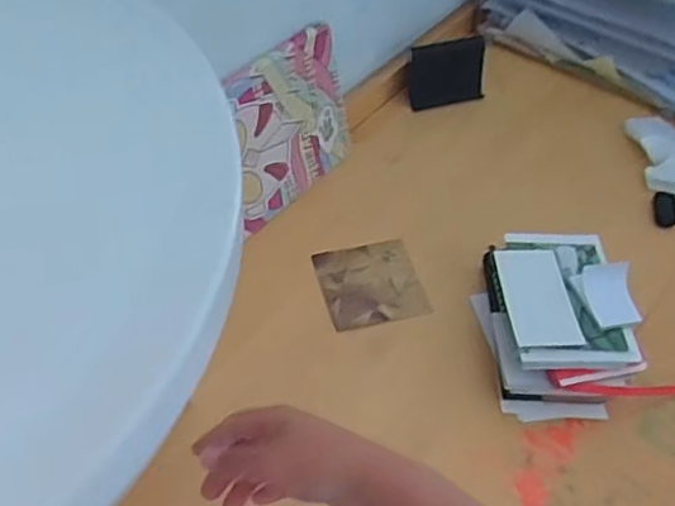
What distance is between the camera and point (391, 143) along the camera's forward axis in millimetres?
853

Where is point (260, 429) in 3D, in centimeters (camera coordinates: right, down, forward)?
(-4.7, 10.8, 43.8)

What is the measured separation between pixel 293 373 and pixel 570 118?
18.81 inches

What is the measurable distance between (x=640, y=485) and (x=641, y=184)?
0.365 m

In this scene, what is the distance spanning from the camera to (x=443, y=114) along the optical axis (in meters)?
0.896

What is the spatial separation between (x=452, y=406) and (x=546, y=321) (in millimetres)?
109

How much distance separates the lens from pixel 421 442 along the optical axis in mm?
609

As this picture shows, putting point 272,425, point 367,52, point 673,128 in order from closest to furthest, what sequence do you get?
point 272,425 < point 673,128 < point 367,52

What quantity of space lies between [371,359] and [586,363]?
187mm

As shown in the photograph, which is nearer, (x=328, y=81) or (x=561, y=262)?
(x=561, y=262)

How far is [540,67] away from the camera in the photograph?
956 millimetres

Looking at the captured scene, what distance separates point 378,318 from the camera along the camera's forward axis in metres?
0.690

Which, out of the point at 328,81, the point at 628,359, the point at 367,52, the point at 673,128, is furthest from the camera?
the point at 367,52

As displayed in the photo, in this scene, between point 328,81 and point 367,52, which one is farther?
point 367,52

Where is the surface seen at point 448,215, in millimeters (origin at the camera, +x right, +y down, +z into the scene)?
(122, -41, 793)

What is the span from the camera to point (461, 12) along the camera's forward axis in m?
0.973

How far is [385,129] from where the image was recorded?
86.6cm

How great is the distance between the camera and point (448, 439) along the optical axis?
0.608 m

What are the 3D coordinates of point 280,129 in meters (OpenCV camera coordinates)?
(-0.059, -0.127, 0.739)

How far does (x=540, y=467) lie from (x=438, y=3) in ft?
2.042

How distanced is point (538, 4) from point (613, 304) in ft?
1.553

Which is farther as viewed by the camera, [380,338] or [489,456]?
[380,338]

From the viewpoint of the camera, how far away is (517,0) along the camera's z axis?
93.6 cm
